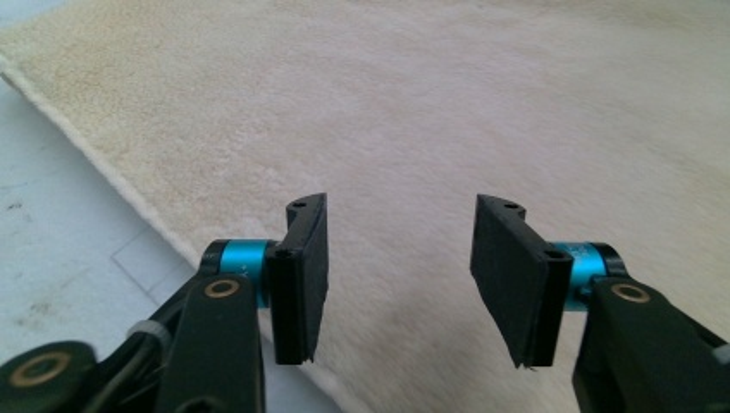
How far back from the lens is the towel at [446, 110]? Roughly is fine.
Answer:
The camera is 196 mm from the towel at [446, 110].
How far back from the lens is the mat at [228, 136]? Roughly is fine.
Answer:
The camera is 181 mm from the mat at [228, 136].
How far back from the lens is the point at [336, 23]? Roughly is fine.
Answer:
The camera is 237 mm from the point at [336, 23].
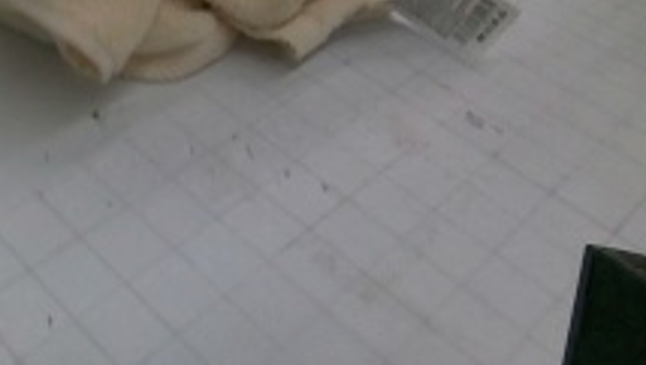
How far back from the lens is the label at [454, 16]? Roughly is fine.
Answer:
The camera is 308 mm from the label at [454, 16].
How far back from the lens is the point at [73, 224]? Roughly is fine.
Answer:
The camera is 202 mm from the point at [73, 224].
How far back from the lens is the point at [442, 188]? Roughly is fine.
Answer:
The camera is 247 mm from the point at [442, 188].
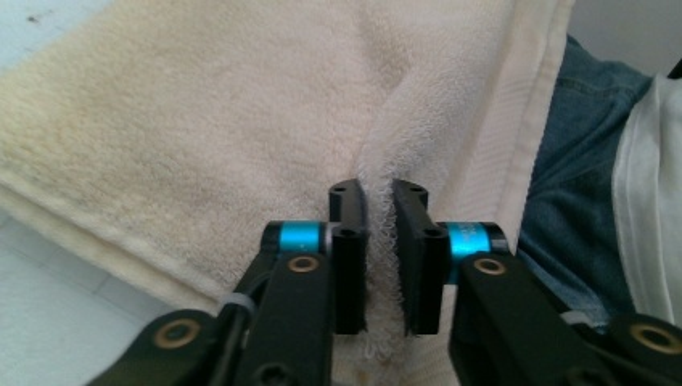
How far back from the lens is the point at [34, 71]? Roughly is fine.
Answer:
The camera is 122 mm from the point at [34, 71].
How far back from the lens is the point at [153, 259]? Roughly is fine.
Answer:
The camera is 96 mm from the point at [153, 259].
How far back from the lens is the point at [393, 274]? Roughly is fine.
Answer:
The camera is 95 mm from the point at [393, 274].
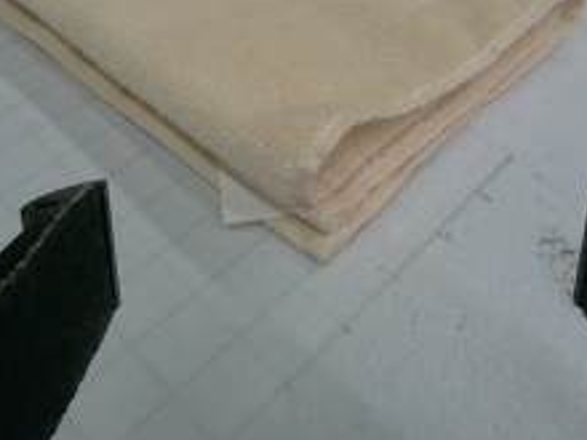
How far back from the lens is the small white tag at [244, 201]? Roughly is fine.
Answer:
The camera is 194 mm from the small white tag at [244, 201].
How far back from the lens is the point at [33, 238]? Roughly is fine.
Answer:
The camera is 78 mm from the point at [33, 238].
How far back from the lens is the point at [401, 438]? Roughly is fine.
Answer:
The camera is 149 mm from the point at [401, 438].
